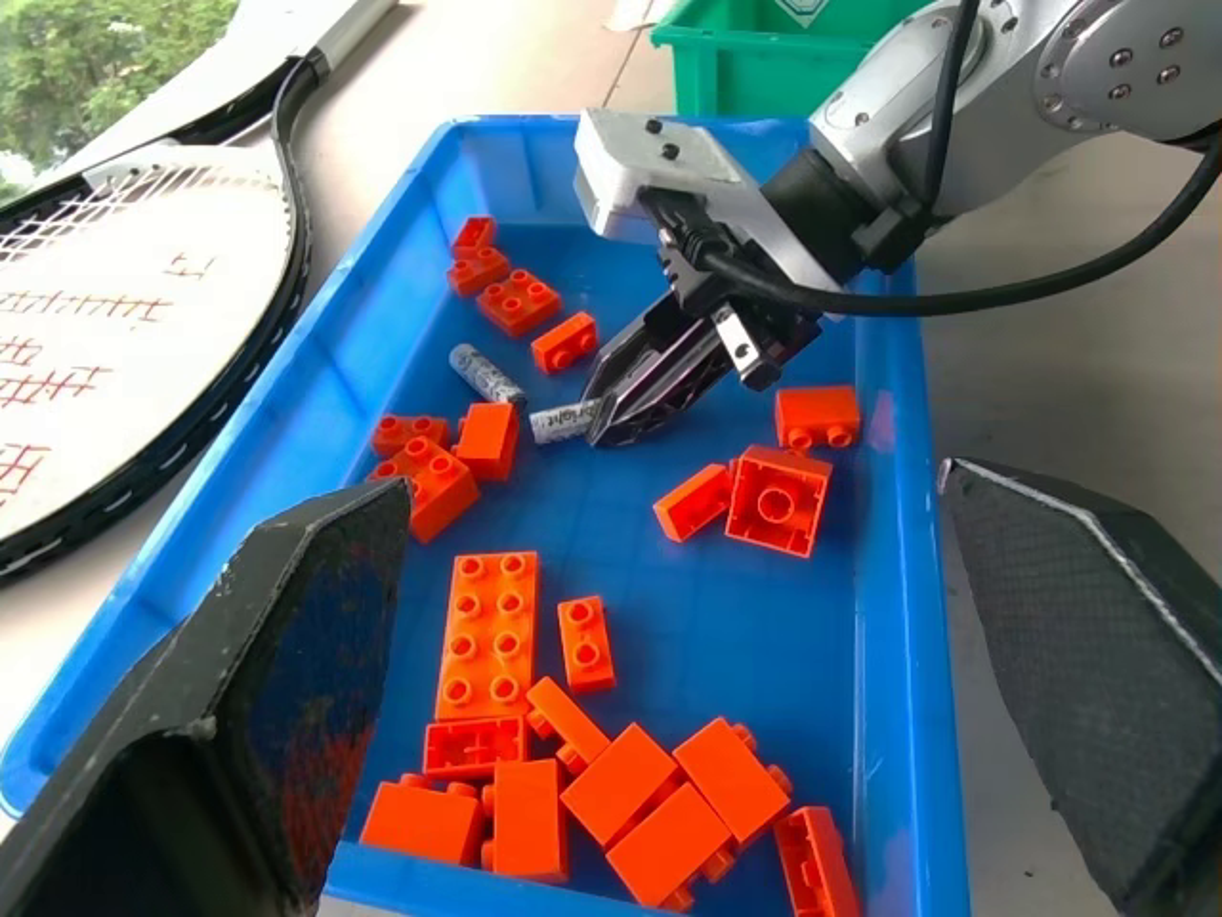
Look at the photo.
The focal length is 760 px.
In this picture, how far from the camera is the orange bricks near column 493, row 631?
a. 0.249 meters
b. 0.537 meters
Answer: a
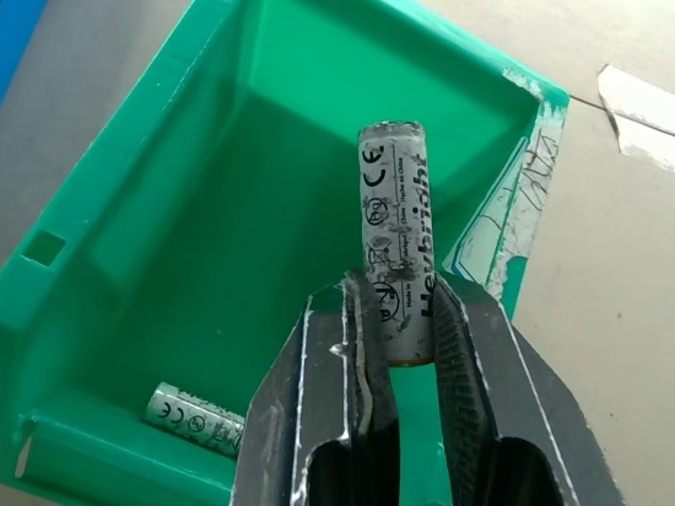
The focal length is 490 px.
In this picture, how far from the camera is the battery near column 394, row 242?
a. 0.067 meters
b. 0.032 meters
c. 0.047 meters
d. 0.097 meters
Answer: d
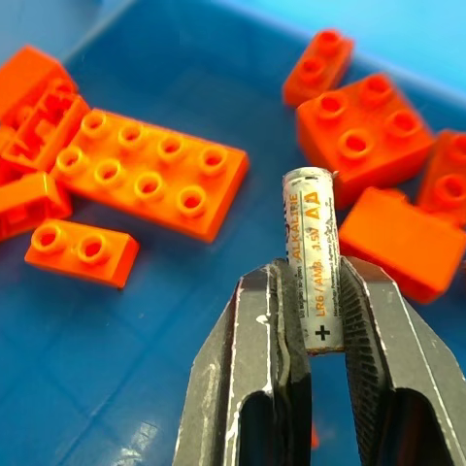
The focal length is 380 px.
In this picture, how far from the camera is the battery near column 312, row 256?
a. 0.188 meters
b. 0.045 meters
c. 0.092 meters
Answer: c
